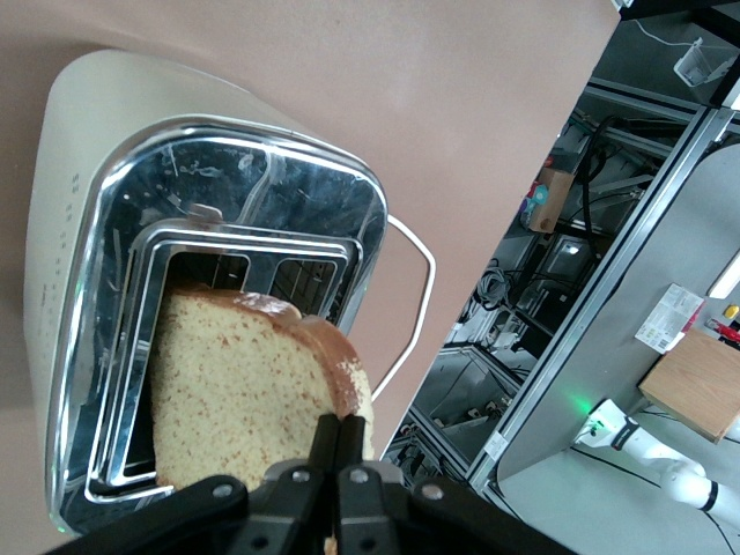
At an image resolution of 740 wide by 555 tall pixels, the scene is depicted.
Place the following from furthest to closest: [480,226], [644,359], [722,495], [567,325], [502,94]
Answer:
[644,359] → [722,495] → [567,325] → [480,226] → [502,94]

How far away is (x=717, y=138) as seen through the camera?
968 millimetres

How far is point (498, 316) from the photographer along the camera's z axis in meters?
2.22

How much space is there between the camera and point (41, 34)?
0.853ft

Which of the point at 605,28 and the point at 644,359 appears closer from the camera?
the point at 605,28

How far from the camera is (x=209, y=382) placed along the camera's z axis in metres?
0.20

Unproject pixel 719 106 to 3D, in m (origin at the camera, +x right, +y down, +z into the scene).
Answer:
(0.756, -0.376, 0.967)

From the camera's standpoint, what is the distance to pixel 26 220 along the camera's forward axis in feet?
1.00

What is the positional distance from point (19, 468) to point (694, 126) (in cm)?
130.4

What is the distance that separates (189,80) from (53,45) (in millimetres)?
95

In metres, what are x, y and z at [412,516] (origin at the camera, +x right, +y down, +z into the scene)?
(0.009, 0.056, 0.106)

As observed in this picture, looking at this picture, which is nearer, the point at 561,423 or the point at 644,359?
the point at 561,423

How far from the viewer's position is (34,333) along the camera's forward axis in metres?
0.26

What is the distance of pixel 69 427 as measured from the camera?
0.672 ft

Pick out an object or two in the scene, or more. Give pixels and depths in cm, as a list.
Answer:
- bread [236,393]: 18.6 cm

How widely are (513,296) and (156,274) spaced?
211.9cm

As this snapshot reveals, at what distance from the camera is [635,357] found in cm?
163.5

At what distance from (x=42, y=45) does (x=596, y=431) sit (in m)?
1.88
